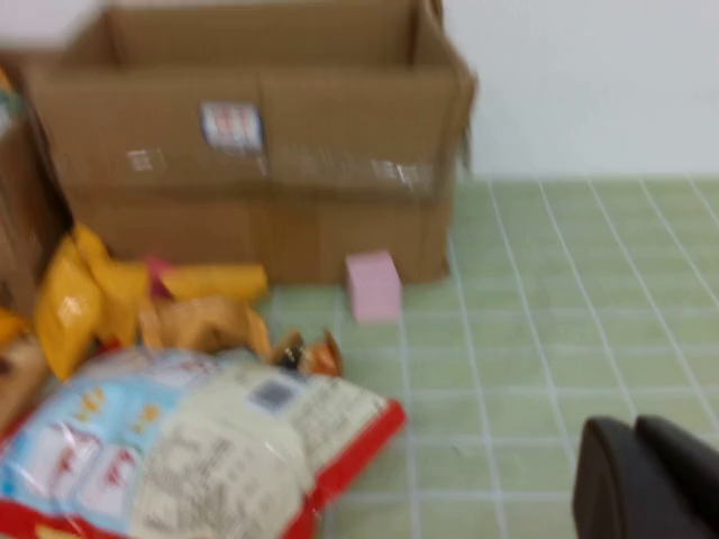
[request] Say the depth of the spot at pixel 707,45. Use a full sentence.
[reply] The photo places the spot at pixel 707,45 at a depth of 60.8 centimeters.
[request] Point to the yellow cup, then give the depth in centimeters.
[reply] The camera can't see the yellow cup from here.
[request] Is the pink cube more than 73 centimeters from where the picture was taken? Return a boolean.
[reply] False
